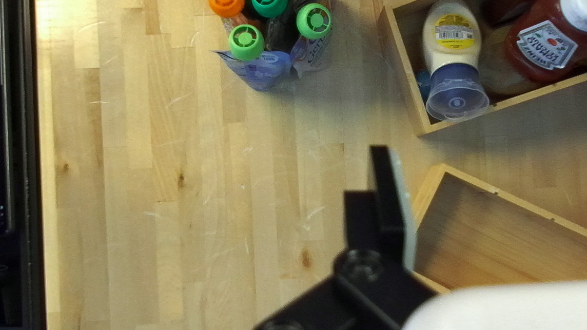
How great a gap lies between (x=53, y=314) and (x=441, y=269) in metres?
0.452

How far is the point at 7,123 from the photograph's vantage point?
0.634 meters

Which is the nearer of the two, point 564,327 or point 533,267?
point 564,327

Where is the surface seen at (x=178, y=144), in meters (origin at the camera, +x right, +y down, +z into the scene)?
(-0.134, -0.024, 0.643)

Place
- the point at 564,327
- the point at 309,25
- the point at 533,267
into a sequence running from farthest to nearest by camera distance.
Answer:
the point at 533,267 > the point at 309,25 > the point at 564,327

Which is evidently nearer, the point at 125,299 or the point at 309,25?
the point at 309,25

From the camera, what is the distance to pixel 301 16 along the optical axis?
0.486 m

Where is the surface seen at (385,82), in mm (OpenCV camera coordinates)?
(109, -98, 634)

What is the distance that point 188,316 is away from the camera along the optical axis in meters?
0.640

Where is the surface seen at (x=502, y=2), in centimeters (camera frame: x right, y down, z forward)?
(22.3, -17.4, 55.8)

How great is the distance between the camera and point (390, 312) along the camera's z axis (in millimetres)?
93

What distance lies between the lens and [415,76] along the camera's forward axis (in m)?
0.592

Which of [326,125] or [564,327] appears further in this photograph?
[326,125]

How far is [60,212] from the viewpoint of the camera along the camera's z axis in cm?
64.8

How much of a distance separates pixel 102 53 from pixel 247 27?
0.789ft

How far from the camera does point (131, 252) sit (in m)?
0.644

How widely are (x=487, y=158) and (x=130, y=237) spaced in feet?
1.413

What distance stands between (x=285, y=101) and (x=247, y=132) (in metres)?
0.058

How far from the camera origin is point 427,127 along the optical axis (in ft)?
1.857

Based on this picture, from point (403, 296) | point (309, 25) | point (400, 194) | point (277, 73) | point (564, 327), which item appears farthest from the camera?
point (277, 73)

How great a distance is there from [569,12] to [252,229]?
1.316ft

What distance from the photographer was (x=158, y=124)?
64.4 cm

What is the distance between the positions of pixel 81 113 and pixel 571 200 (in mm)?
588
